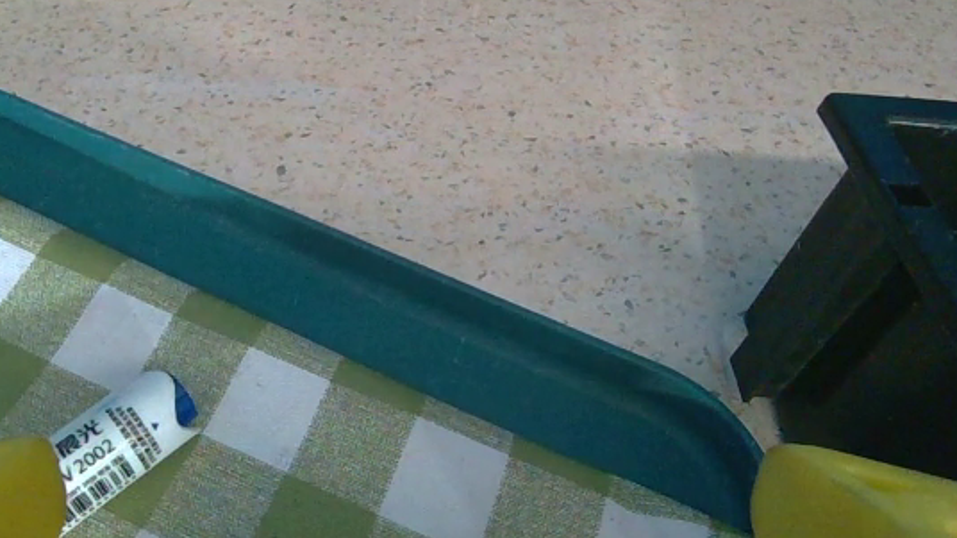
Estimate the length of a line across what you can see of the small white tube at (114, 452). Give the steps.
Physical span ≈ 1.9 cm
Endpoints: (84, 412), (136, 480)
Span in the image = √((136 - 84)² + (480 - 412)²) = 86 px
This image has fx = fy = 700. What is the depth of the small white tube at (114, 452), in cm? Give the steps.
Depth = focal length × physical span / span in the image = 700 × 1.9 / 86 = 15.5 cm
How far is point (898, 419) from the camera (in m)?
0.14
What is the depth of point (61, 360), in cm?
18.2
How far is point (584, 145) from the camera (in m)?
0.27
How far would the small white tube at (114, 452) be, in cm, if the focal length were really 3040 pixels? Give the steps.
Depth = focal length × physical span / span in the image = 3040 × 1.9 / 86 = 67.2 cm
